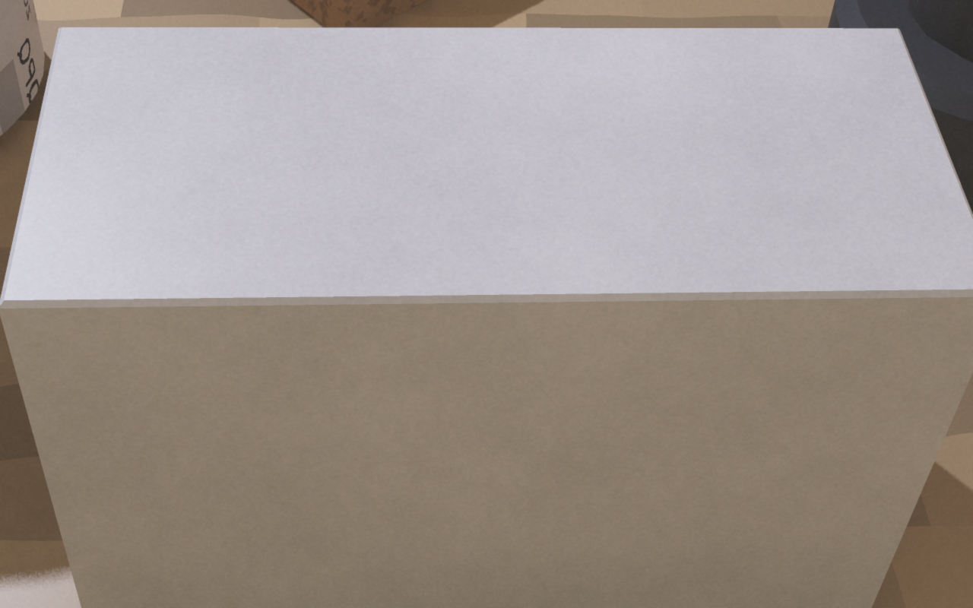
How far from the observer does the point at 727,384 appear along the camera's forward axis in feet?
0.764

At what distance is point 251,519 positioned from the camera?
0.252m

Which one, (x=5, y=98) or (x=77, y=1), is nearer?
(x=5, y=98)

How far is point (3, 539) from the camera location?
289 millimetres

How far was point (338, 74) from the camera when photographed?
0.814 ft

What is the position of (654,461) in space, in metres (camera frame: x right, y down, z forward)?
(0.027, 0.025, 0.246)

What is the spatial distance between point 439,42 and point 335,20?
146mm

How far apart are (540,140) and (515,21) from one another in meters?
0.174

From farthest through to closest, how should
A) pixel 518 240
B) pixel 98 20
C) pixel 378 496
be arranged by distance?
pixel 98 20 → pixel 378 496 → pixel 518 240

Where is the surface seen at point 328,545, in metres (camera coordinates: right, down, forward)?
(-0.027, 0.041, 0.258)

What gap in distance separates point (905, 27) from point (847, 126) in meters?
0.121

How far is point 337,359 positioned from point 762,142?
0.249 feet

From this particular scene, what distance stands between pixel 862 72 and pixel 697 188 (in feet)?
0.140

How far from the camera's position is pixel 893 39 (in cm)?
26.1

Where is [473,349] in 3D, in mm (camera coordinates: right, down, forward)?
(-2, 7, 224)

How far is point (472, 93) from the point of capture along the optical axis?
246 mm

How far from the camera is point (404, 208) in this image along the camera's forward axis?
227 mm

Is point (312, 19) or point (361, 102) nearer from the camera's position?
point (361, 102)

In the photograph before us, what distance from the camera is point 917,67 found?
1.127 feet

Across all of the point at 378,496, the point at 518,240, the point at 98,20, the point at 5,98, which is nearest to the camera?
the point at 518,240

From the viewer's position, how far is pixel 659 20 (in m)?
0.409

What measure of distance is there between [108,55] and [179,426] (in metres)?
0.063
